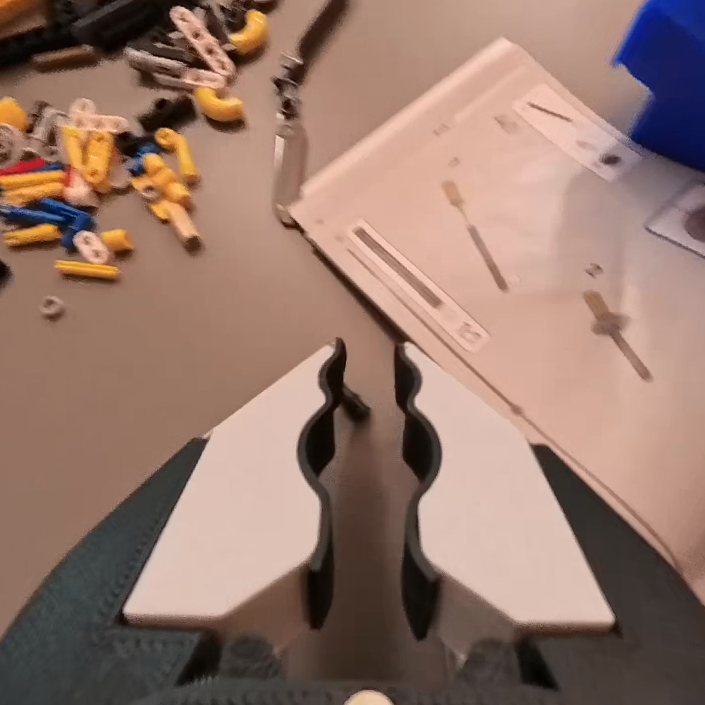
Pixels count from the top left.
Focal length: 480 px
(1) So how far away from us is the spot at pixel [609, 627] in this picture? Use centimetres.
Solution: 5.9 centimetres.
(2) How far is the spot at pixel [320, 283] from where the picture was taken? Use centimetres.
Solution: 19.2 centimetres.
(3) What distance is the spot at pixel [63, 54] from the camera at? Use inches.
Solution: 8.9 inches.
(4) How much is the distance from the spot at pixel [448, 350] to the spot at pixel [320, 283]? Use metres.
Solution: 0.058 metres.
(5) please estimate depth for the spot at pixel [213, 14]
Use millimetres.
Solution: 224 millimetres.
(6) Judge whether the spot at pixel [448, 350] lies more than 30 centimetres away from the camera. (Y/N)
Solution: N.
